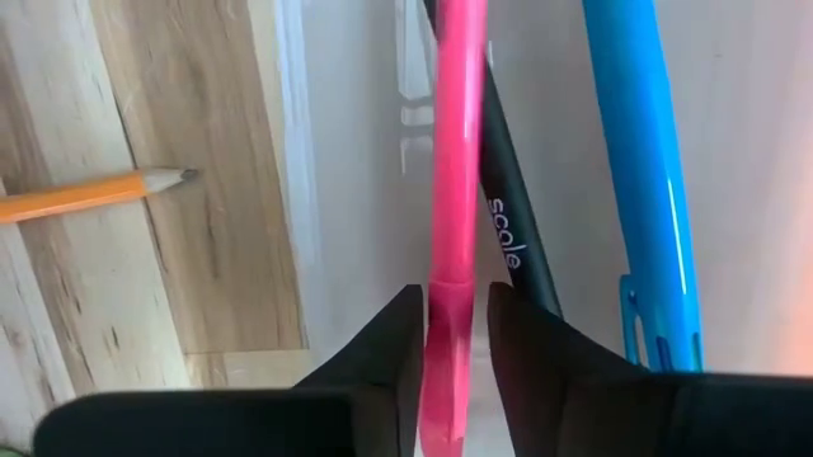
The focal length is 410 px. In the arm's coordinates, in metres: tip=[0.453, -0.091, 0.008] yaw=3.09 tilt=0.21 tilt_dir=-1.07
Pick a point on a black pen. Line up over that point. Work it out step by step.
Black pen: pixel (510, 241)
Where the gripper would land: (453, 298)
Offset right in the picture ≈ 0.013 m
Offset up in the picture ≈ 0.018 m
Picture right, in the arm's axes = (cos(yaw), sin(yaw)) = (cos(3.09), sin(3.09)) = (-0.999, 0.052)
Picture up, in the arm's axes = (-sin(yaw), cos(yaw)) = (-0.052, -0.999)
Move = offset right * picture right + offset up * picture up = 0.013 * (-0.999, 0.052) + 0.018 * (-0.052, -0.999) = (-0.014, -0.017) m
New position = tip + move = (0.453, -0.091) + (-0.014, -0.017) = (0.439, -0.108) m
Length of the move = sqrt((-0.014)^2 + (-0.017)^2) = 0.022 m
Lined up already (within 0.02 m)? 0.022 >= 0.02, so no
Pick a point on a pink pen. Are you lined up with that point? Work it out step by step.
Pink pen: pixel (459, 151)
Where the gripper would land: (453, 298)
Offset right in the picture ≈ 0.000 m
Offset up in the picture ≈ 0.038 m
Picture right, in the arm's axes = (cos(yaw), sin(yaw)) = (cos(3.09), sin(3.09)) = (-0.999, 0.052)
Picture up, in the arm's axes = (-sin(yaw), cos(yaw)) = (-0.052, -0.999)
Move = offset right * picture right + offset up * picture up = 0.000 * (-0.999, 0.052) + 0.038 * (-0.052, -0.999) = (-0.002, -0.038) m
New position = tip + move = (0.453, -0.091) + (-0.002, -0.038) = (0.451, -0.129) m
Length of the move = sqrt((-0.002)^2 + (-0.038)^2) = 0.038 m
Lined up (within 0.02 m)? 0.038 >= 0.02, so no
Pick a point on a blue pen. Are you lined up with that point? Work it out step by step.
Blue pen: pixel (635, 151)
Where the gripper would land: (453, 298)
Offset right in the picture ≈ 0.037 m
Offset up in the picture ≈ 0.039 m
Picture right, in the arm's axes = (cos(yaw), sin(yaw)) = (cos(3.09), sin(3.09)) = (-0.999, 0.052)
Picture up, in the arm's axes = (-sin(yaw), cos(yaw)) = (-0.052, -0.999)
Move = offset right * picture right + offset up * picture up = 0.037 * (-0.999, 0.052) + 0.039 * (-0.052, -0.999) = (-0.039, -0.037) m
New position = tip + move = (0.453, -0.091) + (-0.039, -0.037) = (0.414, -0.128) m
Length of the move = sqrt((-0.039)^2 + (-0.037)^2) = 0.054 m
Lined up (within 0.02 m)? 0.054 >= 0.02, so no
